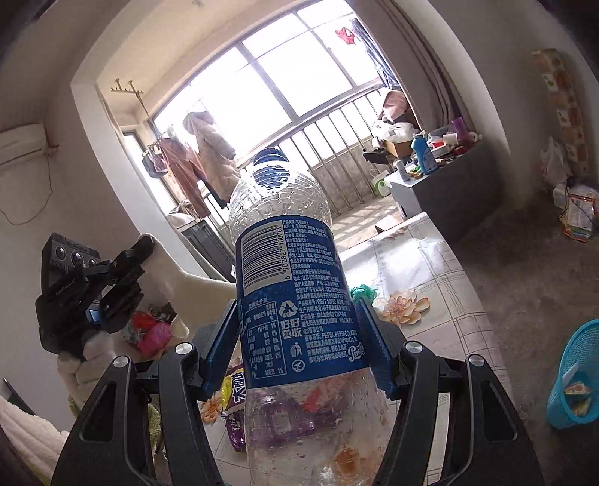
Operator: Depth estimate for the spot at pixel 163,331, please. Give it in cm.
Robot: Roughly 121.8cm from the viewpoint.
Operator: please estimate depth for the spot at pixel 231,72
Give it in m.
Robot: It's about 2.064m away.
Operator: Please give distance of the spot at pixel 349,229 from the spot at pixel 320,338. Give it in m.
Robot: I'd say 2.051m.
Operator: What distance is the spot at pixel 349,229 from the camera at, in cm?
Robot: Its depth is about 206.6cm.
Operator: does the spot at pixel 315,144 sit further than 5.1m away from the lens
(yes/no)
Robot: No.
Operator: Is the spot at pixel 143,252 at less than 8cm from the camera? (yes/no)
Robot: No.
